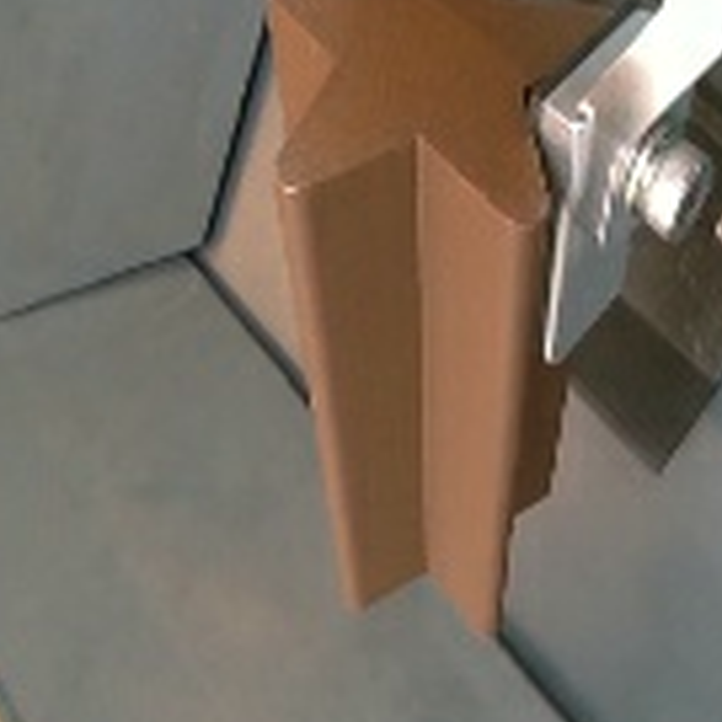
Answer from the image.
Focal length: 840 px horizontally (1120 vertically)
**distance pixel <147, 649> and pixel <254, 473>
Options: 14.4 cm | 9.0 cm | 5.7 cm**
9.0 cm

**i need the depth for pixel <296, 537>
Options: 46.3 cm | 18.1 cm | 28.9 cm | 74.2 cm**
46.3 cm

**i need the depth for pixel <254, 473>
Options: 29.3 cm | 48.2 cm**
48.2 cm

**How much is the distance from pixel <296, 537> to pixel <34, 243>?
Options: 9.9 cm | 22.2 cm | 14.9 cm**
22.2 cm

**So how far away from us is pixel <558, 612> in this picture?
Options: 20.6 cm | 40.9 cm**
40.9 cm

